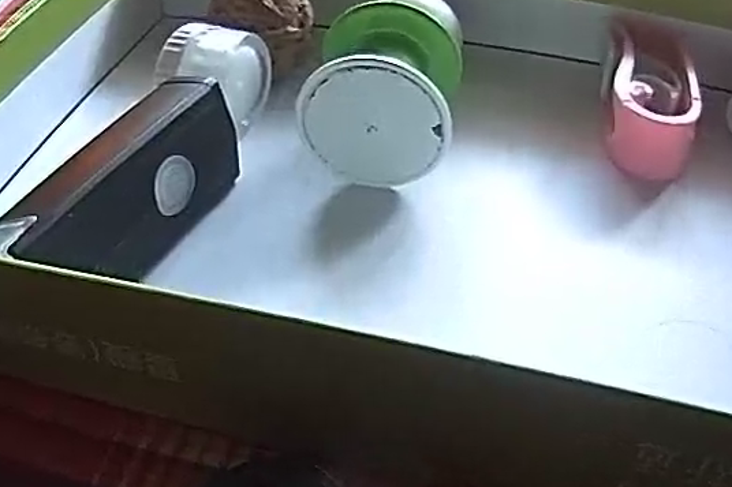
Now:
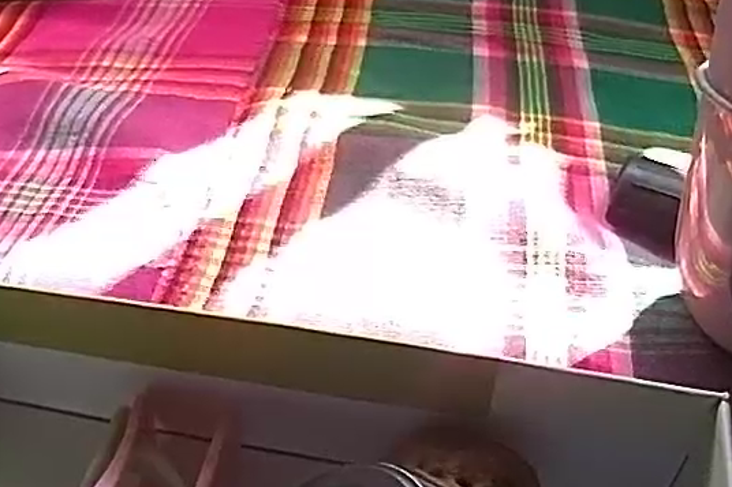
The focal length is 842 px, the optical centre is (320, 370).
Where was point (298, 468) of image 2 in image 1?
[714, 81]
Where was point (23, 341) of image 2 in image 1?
out of view
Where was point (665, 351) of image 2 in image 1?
out of view
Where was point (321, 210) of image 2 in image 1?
out of view
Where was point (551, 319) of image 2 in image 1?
out of view
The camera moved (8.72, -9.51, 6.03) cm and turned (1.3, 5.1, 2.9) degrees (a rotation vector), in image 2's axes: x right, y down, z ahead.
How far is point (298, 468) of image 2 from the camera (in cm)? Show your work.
Match in image 1: (714, 81)
Lens distortion: too large to triangulate
Depth ~ 14.8 cm
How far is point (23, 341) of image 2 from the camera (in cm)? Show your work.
Match in image 1: out of view, so can't triangulate
Depth ~ 14.9 cm
